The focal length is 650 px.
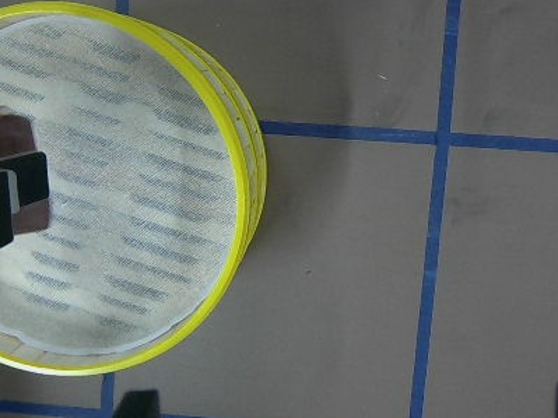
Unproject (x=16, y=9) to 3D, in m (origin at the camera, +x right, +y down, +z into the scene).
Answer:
(-0.146, -0.111, 0.359)

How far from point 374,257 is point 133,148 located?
0.653 ft

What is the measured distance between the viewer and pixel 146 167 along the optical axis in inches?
16.06

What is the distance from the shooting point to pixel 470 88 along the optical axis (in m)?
0.462

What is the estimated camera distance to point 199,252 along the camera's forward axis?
1.357 ft

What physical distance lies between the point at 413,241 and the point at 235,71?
18.4 centimetres

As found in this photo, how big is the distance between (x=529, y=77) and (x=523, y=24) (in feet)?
0.126

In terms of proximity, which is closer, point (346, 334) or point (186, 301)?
point (186, 301)

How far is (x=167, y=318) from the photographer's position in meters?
0.421

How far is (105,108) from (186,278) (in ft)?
0.388

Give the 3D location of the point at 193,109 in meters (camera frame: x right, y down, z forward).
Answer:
(-0.052, -0.061, 0.395)

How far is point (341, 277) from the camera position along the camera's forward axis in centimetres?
49.8

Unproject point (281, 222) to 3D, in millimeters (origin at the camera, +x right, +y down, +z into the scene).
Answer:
(2, 10, 494)

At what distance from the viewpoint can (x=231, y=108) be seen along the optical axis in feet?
1.258

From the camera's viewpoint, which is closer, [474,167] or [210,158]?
[210,158]

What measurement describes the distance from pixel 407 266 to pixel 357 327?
62mm

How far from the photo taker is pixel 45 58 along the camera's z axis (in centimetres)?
39.9

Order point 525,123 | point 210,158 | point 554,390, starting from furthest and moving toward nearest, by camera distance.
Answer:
point 554,390
point 525,123
point 210,158

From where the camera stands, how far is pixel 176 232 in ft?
1.356

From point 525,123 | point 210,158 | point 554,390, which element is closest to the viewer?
point 210,158

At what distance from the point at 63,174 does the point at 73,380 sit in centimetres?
20.1

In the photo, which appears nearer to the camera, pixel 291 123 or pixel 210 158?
pixel 210 158

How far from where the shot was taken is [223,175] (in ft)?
1.317
